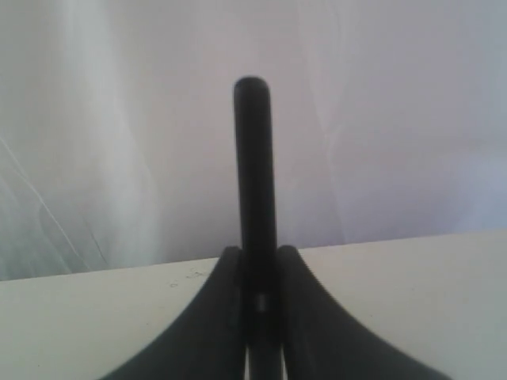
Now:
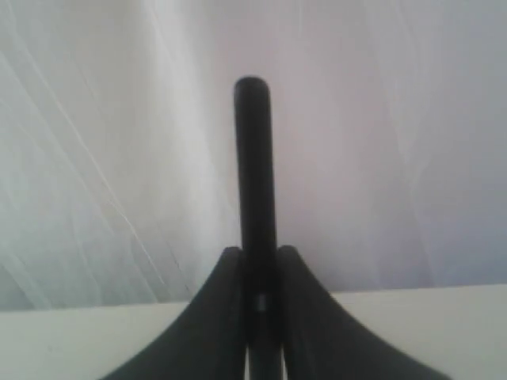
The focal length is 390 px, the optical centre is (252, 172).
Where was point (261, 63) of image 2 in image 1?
[180, 24]
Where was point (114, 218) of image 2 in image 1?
[19, 187]
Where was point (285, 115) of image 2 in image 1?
[206, 81]
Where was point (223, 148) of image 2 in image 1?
[140, 114]
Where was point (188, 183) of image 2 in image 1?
[102, 150]
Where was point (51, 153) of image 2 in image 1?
out of view
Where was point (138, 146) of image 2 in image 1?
[44, 108]
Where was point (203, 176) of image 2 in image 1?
[120, 143]
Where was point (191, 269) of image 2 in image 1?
[108, 241]
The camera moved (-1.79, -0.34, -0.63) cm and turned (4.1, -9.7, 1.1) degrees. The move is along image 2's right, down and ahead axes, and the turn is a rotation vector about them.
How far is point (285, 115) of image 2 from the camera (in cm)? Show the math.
Match in image 1: (206, 81)
Lens distortion: small
Corrected for the turn = (206, 81) rotated by (-4.1, 9.7, -1.1) degrees = (271, 111)
Shift in x = 271 − 285 = -14 px
Pixels from centre = 271 − 252 = 19 px
Depth = (focal length × move right − pixels from centre × move ahead) ÷ shift = (390 × (-1.79) − 19 × (-0.63)) ÷ (-14) = (-698.1 − (-11.97)) ÷ (-14) = -686.13 ÷ (-14) = 49.0 cm
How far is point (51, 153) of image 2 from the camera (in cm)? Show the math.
Match in image 1: out of view, so can't triangulate
Estimated depth ≈ 64.4 cm
